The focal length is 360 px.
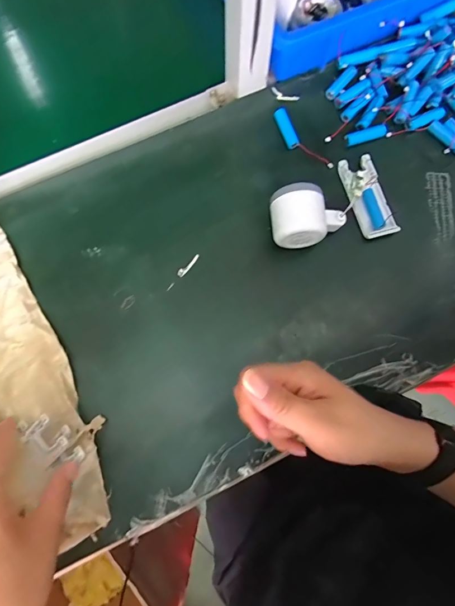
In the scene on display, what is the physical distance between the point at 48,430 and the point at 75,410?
0.034 metres

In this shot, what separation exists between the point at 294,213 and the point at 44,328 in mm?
302

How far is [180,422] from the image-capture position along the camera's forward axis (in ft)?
1.291

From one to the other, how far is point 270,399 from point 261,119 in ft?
1.254

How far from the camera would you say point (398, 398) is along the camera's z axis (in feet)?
1.143

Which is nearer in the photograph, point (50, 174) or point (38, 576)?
point (38, 576)

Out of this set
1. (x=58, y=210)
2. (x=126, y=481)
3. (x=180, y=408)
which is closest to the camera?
(x=126, y=481)

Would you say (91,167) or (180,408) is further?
(91,167)

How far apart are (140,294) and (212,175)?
175 mm

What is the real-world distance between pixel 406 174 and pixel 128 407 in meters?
0.432

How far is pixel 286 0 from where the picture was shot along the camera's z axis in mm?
436

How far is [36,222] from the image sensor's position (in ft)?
1.414

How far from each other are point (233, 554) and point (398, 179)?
50.7 centimetres

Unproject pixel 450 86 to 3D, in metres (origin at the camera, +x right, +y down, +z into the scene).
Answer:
(0.276, -0.268, 0.455)

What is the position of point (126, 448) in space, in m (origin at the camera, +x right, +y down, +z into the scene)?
(-0.106, 0.153, 0.373)

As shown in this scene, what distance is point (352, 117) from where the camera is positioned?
1.522 ft

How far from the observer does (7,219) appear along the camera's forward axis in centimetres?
42.8

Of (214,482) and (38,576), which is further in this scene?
(214,482)

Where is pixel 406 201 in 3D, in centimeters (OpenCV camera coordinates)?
(21.4, -12.2, 43.9)

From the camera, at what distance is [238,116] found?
0.476 metres

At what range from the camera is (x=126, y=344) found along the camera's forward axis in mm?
407

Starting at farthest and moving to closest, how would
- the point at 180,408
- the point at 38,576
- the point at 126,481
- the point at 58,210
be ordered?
1. the point at 58,210
2. the point at 180,408
3. the point at 126,481
4. the point at 38,576

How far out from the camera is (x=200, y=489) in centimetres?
36.2
